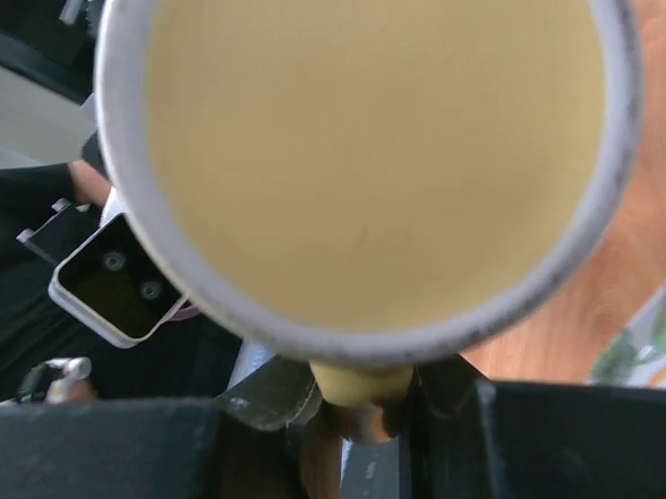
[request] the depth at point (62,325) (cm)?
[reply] That's 90.7 cm.
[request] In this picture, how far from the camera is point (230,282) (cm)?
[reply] Approximately 6.4 cm.
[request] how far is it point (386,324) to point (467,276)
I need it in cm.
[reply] Somewhere around 1.3 cm.
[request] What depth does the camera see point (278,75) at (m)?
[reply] Its depth is about 0.065 m.
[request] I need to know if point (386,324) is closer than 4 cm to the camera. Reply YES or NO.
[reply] NO
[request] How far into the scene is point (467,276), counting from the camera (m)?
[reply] Close to 0.064 m.
